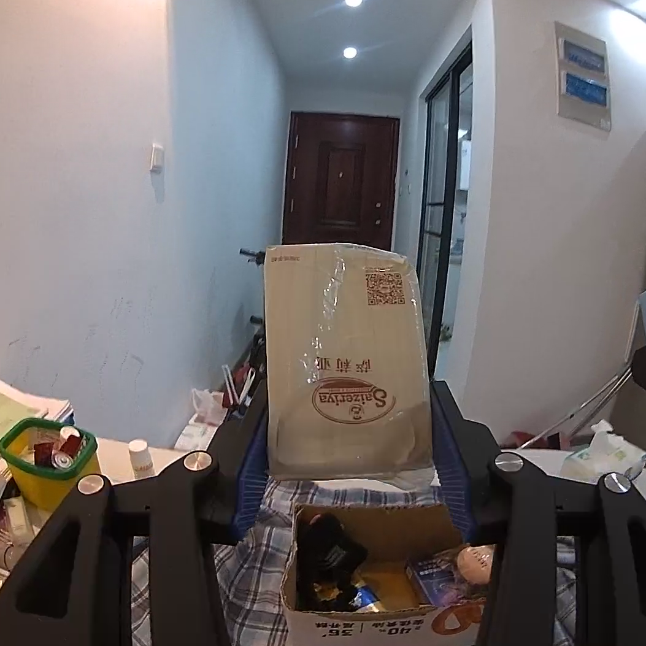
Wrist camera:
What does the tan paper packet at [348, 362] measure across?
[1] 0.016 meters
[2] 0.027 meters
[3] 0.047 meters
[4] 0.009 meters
[3] 0.047 meters

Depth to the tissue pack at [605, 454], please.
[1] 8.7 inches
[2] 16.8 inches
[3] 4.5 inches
[2] 16.8 inches

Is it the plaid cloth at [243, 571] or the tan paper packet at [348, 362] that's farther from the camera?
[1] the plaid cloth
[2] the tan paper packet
[1] the plaid cloth

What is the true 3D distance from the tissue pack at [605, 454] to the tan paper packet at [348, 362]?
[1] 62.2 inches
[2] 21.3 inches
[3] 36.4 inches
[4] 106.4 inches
[2] 21.3 inches

